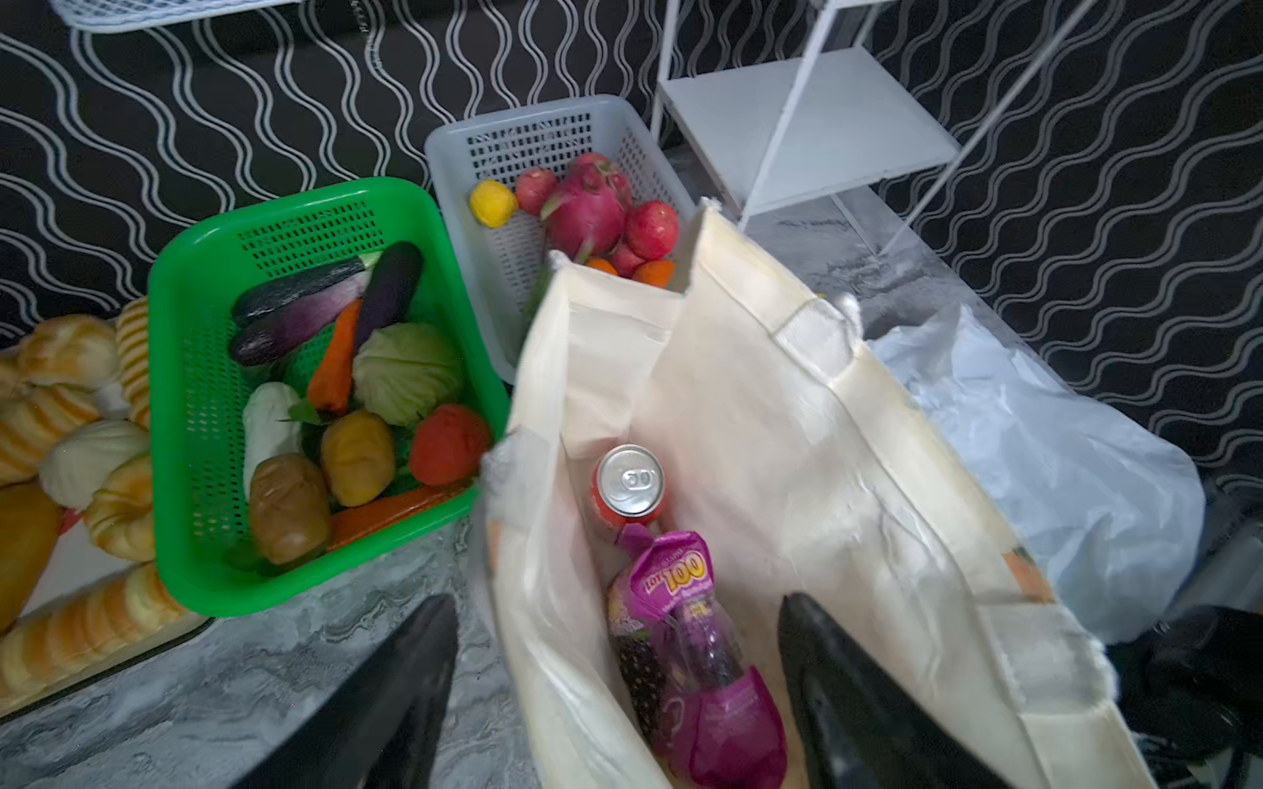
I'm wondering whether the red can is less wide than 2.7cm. nope
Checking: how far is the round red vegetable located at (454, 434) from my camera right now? Its depth is about 38.4cm.
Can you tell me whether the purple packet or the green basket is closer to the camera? The purple packet sits closer.
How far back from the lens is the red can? The depth is 35.0cm.
